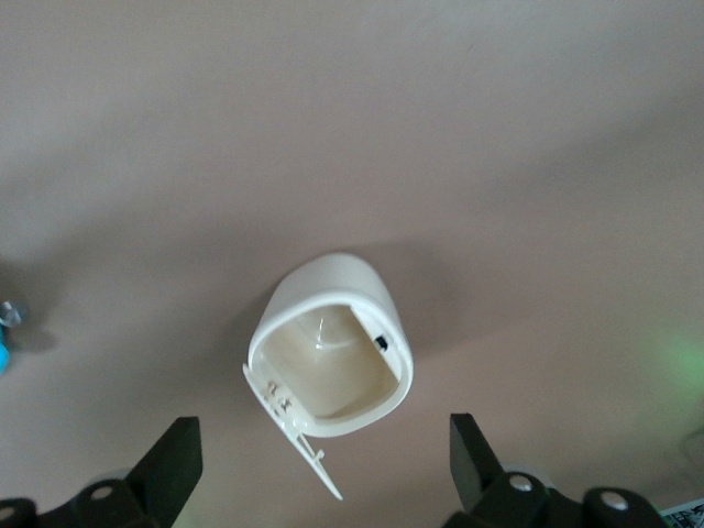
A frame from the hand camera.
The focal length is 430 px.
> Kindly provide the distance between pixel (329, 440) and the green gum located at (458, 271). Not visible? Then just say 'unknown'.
unknown
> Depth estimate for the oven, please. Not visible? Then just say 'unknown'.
unknown
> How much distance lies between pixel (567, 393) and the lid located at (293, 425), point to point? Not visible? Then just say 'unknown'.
0.361 m.
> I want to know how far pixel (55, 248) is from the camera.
0.446 m.
